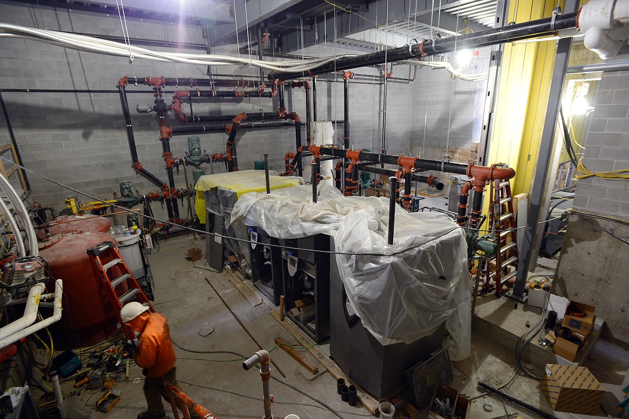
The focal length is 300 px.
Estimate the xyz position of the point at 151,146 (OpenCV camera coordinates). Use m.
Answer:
(-3.11, -1.20, 5.64)

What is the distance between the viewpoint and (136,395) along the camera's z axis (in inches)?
105

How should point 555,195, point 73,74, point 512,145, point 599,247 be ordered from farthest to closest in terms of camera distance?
point 555,195 > point 73,74 > point 512,145 > point 599,247

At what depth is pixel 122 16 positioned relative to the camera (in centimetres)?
512

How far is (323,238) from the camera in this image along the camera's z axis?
2.71 metres

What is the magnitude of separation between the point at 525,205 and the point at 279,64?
4007mm

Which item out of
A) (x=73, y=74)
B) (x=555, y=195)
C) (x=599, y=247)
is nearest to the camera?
(x=599, y=247)

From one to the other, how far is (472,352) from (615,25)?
295cm

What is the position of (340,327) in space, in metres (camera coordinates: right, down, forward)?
(0.23, 1.05, 2.63)

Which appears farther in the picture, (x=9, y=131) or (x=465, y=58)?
(x=465, y=58)

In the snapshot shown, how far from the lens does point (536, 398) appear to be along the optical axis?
8.29 ft

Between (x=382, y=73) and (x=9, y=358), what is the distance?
27.8 feet

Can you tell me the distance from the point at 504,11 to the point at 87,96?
20.1 feet

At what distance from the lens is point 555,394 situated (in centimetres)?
242

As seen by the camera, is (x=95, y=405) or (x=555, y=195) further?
(x=555, y=195)

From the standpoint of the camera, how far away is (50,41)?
7.94 feet

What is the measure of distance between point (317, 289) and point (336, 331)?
421 mm

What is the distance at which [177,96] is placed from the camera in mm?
5434

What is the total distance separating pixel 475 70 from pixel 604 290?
20.6 feet

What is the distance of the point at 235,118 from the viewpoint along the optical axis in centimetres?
600

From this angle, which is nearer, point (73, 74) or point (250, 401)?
point (250, 401)

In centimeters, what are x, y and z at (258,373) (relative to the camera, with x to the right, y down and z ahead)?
(-54, 159, 289)

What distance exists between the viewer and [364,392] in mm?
2537
